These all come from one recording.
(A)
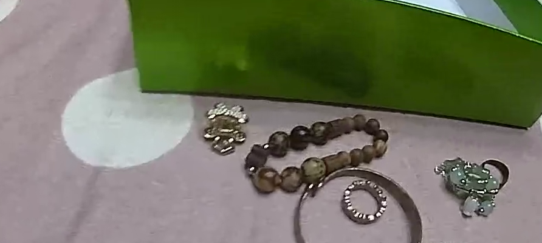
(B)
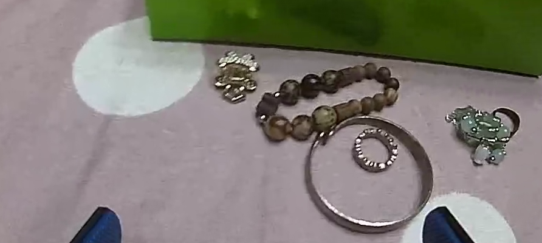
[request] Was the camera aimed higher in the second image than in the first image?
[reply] no
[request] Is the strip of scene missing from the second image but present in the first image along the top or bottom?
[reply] top
